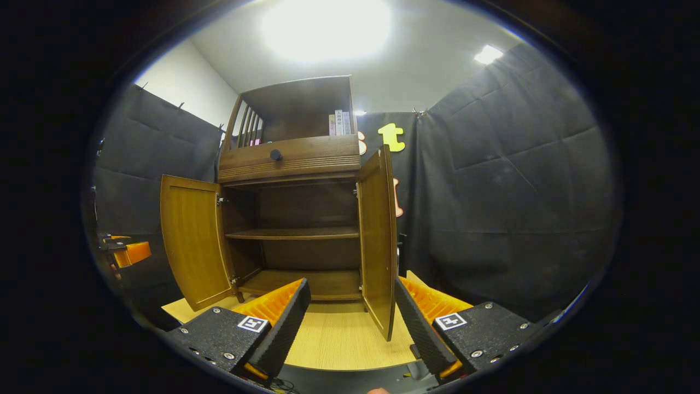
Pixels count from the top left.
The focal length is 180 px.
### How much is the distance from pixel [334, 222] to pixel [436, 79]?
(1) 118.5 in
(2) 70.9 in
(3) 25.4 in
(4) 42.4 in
(2)

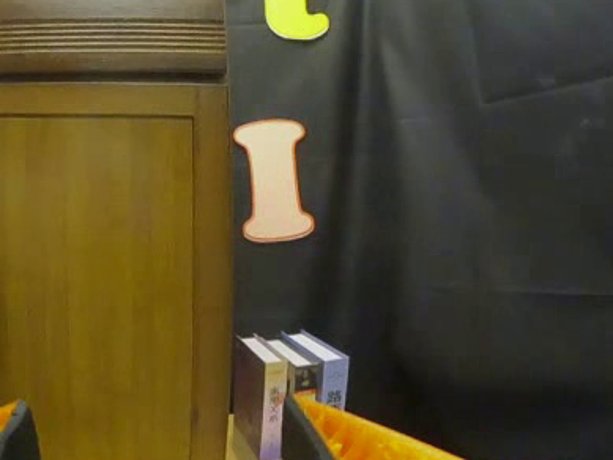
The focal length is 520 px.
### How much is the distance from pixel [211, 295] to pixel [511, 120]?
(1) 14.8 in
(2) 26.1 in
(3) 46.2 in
(2)

